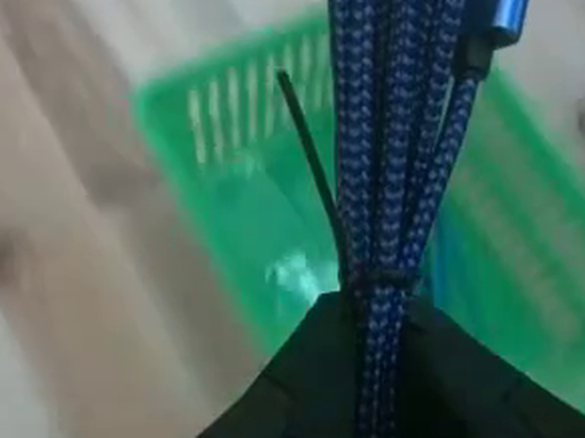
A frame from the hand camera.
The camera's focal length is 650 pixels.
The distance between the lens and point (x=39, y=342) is 0.219 metres.
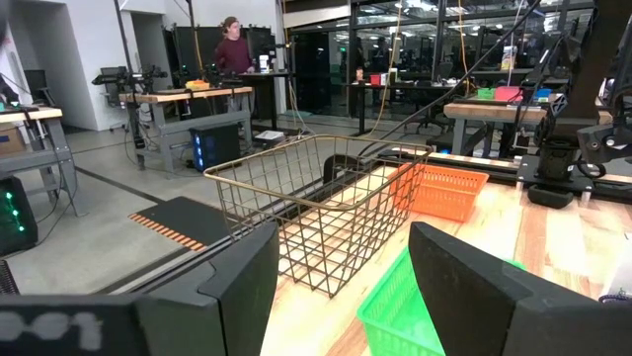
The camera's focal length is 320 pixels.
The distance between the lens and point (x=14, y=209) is 1.924 metres.
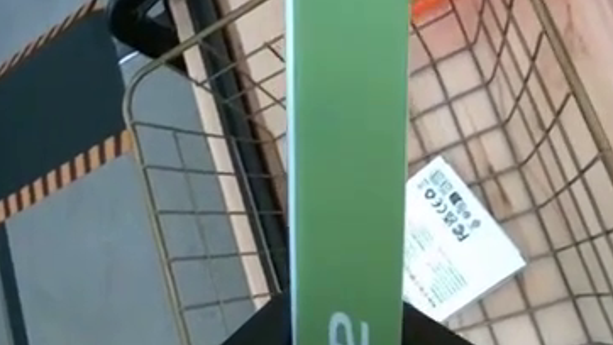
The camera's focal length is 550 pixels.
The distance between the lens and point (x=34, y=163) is 1.703 metres.
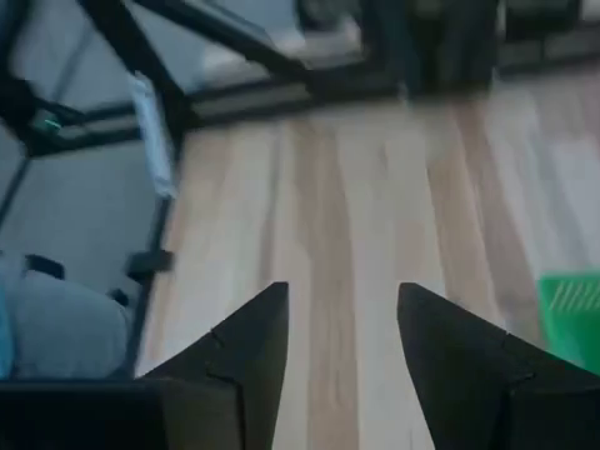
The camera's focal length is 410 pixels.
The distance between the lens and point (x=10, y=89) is 0.562 metres.
